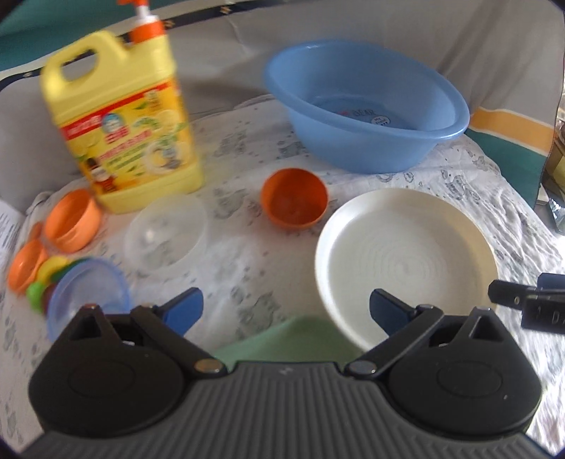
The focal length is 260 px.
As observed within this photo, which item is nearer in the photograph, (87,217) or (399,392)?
(399,392)

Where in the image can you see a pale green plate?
(286,339)

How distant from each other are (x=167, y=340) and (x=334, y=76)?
0.44 metres

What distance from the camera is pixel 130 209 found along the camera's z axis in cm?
29.6

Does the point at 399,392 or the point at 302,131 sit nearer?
the point at 399,392

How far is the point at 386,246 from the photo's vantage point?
250 mm

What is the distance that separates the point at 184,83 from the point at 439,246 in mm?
414

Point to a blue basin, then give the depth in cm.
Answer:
(364, 105), 40.4 cm

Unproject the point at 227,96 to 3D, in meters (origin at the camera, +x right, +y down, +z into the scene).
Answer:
(-0.091, -0.206, 0.373)

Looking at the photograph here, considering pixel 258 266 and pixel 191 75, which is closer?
pixel 258 266

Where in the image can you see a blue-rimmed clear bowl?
(88, 286)

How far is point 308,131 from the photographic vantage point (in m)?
0.29

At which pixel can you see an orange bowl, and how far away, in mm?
[293,197], 276 mm

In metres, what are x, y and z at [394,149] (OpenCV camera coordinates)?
(0.117, -0.082, 0.254)

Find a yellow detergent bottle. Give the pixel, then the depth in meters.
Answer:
[124, 116], 0.211 meters

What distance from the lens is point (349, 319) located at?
20.9 cm

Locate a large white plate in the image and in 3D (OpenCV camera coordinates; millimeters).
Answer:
(406,261), at (120, 34, 238)

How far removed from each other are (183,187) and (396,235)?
25.3 cm

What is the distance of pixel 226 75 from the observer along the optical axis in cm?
35.5

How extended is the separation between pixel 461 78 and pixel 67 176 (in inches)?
31.39

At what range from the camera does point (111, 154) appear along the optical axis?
0.23 metres

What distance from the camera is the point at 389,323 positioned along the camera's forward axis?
0.369 ft

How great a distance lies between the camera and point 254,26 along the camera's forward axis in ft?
1.04
